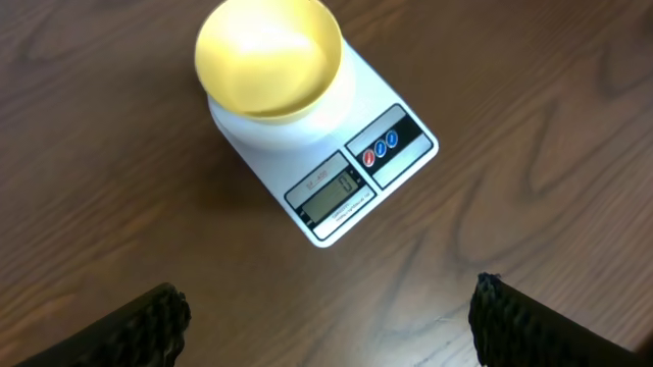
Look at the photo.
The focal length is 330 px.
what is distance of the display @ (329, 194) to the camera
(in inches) 11.9 in
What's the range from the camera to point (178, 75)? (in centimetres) 35.4 cm
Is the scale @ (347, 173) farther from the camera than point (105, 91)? no
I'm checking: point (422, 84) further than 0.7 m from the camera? no
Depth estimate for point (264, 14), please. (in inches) 11.2 in
